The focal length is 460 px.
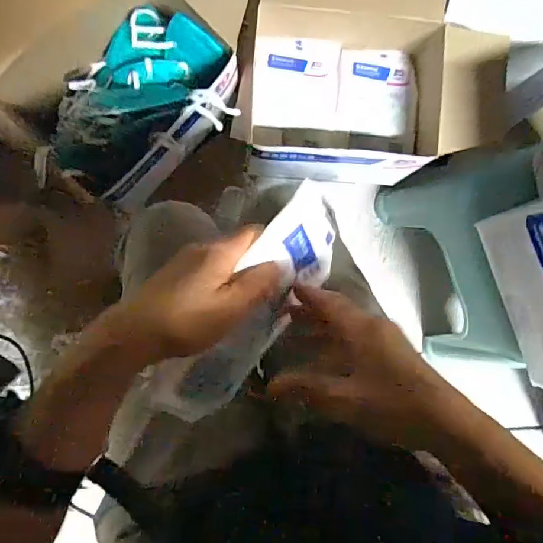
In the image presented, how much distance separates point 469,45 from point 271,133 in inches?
11.64

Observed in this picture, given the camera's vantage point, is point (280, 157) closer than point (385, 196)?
Yes

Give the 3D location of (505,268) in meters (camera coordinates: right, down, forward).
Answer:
(0.322, -0.004, 0.634)

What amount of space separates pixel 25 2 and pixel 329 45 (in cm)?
42.0

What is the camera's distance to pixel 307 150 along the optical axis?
0.64 m

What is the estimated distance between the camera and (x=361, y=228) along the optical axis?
948 millimetres

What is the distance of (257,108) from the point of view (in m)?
0.69

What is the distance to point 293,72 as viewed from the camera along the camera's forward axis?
2.310 ft

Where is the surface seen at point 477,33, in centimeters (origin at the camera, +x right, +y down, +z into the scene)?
(27.8, -32.2, 62.3)

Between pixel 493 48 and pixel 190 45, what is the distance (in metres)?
0.41

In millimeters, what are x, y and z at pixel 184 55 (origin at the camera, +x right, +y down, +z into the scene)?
(-120, -297, 636)

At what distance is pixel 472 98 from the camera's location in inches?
25.24

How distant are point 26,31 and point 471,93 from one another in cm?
57.2

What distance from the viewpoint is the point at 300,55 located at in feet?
2.30

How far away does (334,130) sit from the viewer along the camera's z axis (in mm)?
712

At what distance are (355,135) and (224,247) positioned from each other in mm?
475

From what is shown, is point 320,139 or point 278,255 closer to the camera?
point 278,255

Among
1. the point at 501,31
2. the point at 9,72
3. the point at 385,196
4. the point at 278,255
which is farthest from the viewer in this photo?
the point at 385,196

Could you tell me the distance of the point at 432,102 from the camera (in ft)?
2.17

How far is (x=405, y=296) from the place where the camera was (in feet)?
3.19

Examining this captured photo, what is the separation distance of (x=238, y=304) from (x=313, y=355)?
125 millimetres

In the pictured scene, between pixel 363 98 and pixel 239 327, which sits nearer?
pixel 239 327

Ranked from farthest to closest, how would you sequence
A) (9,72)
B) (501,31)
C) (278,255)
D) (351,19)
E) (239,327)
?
(351,19), (501,31), (9,72), (239,327), (278,255)
